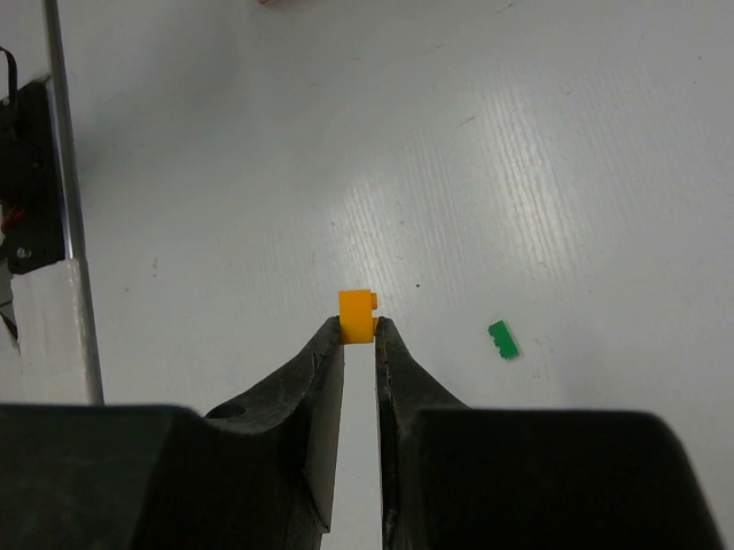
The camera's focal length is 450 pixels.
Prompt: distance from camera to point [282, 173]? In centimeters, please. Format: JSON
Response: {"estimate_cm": 37.1}

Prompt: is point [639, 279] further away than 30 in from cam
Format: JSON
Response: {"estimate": false}

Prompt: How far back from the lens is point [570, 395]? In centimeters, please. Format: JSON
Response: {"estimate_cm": 28.3}

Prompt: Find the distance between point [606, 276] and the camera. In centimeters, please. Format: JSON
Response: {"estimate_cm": 28.2}

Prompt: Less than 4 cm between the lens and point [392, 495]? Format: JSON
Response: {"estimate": false}

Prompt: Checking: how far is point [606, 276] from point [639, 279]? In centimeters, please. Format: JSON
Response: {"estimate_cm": 1.9}

